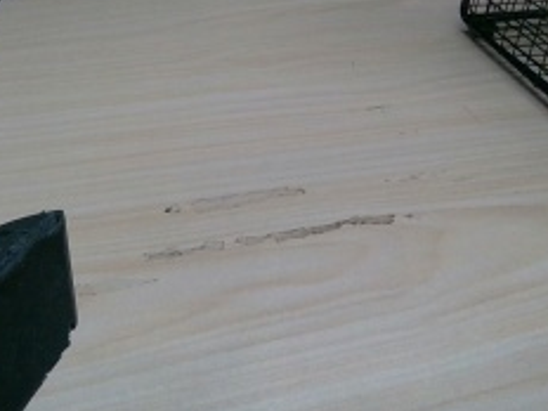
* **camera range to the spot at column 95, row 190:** 0.248 metres
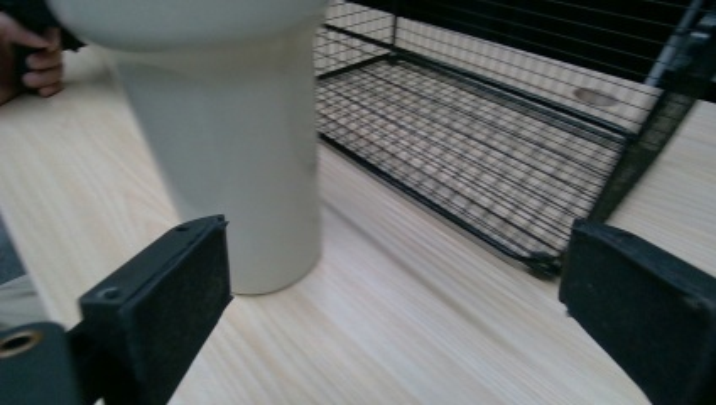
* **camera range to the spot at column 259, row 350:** 0.185 metres
